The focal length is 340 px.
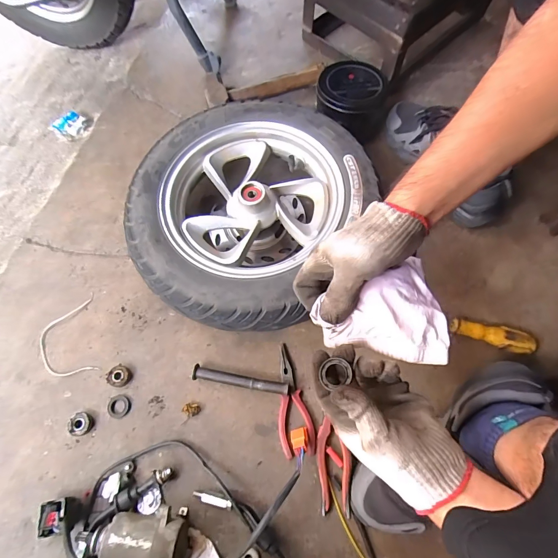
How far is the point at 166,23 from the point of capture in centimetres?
86.5

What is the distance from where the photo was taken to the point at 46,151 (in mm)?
742

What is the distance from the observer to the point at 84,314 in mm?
558

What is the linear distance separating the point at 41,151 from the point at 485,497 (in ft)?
3.142

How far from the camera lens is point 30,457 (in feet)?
1.575

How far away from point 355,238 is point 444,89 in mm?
641

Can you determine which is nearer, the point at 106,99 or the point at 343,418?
the point at 343,418

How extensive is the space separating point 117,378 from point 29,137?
2.110ft

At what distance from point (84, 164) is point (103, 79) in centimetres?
28.7

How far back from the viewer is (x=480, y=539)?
0.580ft

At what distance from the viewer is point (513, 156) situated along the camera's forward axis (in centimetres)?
29.5

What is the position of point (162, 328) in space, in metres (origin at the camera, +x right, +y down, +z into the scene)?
(-0.190, 0.081, 0.546)

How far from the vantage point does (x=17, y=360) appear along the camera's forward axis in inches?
20.96

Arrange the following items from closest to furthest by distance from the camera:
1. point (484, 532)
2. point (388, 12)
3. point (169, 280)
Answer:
point (484, 532), point (169, 280), point (388, 12)

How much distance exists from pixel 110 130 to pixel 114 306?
0.401m

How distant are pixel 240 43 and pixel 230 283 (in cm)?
70.5

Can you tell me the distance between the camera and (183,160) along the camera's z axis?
0.536 m

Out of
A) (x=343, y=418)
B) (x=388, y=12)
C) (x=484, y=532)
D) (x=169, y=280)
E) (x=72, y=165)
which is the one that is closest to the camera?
(x=484, y=532)

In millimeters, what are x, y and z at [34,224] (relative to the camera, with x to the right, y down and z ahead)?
(-462, -102, 634)

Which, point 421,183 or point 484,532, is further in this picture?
point 421,183

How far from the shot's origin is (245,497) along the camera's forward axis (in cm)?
45.2

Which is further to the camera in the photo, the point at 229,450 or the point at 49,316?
the point at 49,316

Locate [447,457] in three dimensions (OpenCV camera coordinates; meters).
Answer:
(0.144, 0.153, 0.290)
